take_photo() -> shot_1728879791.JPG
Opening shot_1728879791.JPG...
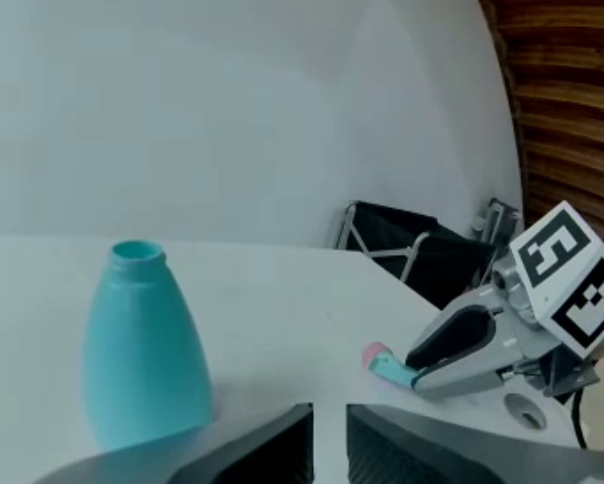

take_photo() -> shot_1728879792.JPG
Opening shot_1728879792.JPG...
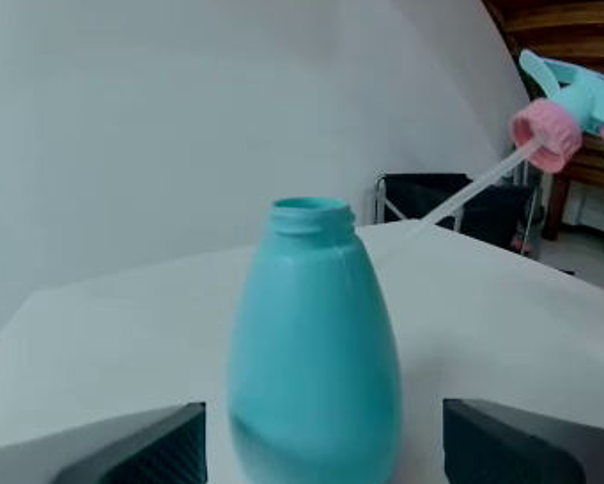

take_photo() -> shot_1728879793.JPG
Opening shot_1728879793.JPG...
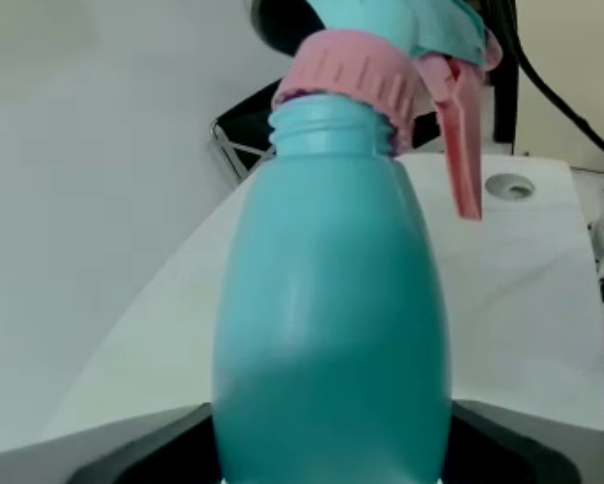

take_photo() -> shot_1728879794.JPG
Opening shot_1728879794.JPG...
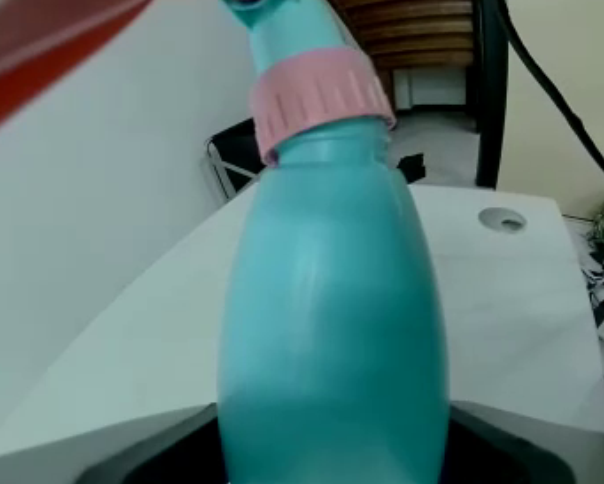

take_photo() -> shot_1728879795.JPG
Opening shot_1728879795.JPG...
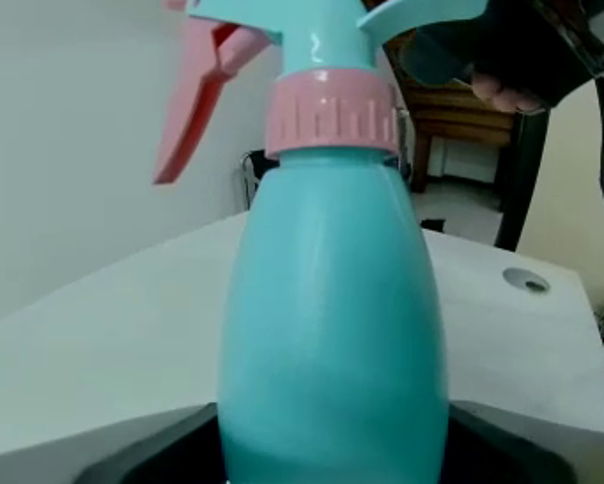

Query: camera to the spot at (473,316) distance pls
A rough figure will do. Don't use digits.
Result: Twenty-three centimetres
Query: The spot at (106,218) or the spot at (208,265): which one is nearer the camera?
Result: The spot at (208,265)
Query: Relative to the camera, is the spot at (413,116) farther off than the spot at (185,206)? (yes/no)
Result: Yes
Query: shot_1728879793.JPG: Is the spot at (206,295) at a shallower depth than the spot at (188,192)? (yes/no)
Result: Yes
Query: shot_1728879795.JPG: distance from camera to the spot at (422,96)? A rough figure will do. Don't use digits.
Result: Two hundred sixty-four centimetres
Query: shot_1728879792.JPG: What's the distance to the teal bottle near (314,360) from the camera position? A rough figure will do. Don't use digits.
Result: Seven centimetres
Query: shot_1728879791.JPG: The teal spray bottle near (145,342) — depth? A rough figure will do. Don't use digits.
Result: Eleven centimetres
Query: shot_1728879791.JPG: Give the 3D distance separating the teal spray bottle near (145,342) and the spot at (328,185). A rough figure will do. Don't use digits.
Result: One hundred thirty-four centimetres
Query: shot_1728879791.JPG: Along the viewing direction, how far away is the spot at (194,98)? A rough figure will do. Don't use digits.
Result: One hundred centimetres
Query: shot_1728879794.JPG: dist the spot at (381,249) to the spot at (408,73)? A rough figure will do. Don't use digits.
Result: Four hundred ten centimetres
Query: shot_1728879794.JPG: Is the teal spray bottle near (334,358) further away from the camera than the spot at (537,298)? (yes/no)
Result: No
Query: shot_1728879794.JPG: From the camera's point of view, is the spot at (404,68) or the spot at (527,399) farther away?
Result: The spot at (404,68)
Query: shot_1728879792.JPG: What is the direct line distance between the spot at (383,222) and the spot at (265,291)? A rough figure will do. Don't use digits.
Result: One hundred thirty-nine centimetres
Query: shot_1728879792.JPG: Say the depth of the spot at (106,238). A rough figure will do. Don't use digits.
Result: Ninety-seven centimetres
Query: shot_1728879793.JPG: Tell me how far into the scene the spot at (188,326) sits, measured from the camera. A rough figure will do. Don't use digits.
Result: Thirty-three centimetres
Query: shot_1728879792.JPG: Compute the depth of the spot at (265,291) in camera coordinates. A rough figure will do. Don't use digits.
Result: Seven centimetres
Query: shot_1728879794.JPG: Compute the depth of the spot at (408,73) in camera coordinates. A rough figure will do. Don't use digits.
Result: Three hundred sixteen centimetres
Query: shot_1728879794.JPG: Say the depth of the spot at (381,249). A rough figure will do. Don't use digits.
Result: Five centimetres
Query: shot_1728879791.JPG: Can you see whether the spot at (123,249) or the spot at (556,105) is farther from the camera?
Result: The spot at (556,105)
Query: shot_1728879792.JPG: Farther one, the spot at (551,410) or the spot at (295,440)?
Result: The spot at (551,410)
